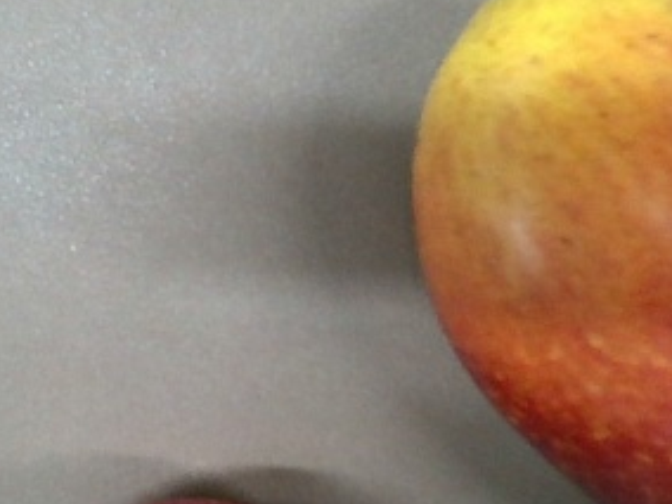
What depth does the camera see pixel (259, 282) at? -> Roughly 16.7cm.
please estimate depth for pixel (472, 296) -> Around 13.1cm.
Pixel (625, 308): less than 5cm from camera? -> No
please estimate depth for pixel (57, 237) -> The camera is 16.6cm from pixel (57, 237).
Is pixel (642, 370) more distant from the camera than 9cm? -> Yes
